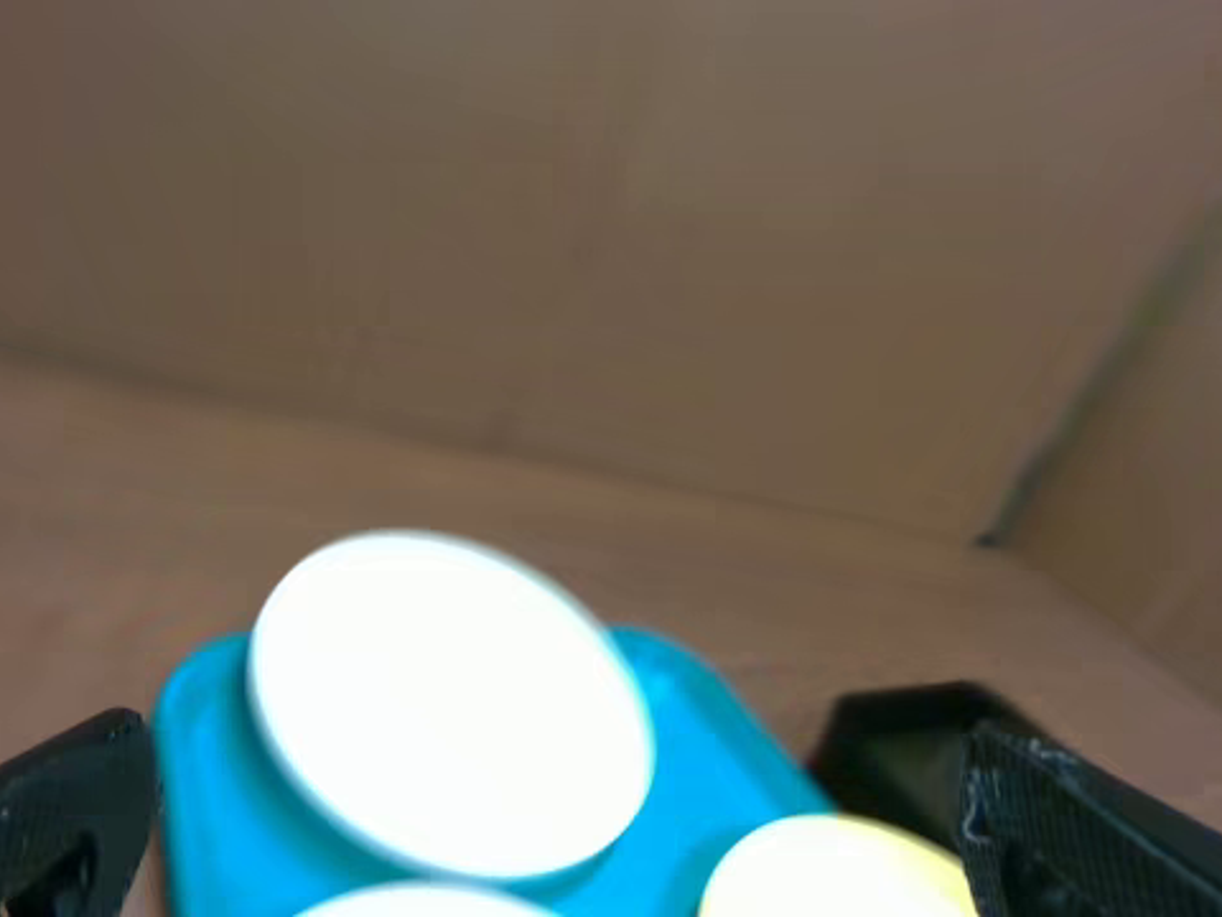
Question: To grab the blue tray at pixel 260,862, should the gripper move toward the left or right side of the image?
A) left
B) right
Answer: A

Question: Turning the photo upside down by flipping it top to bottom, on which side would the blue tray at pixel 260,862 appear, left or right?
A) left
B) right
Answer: A

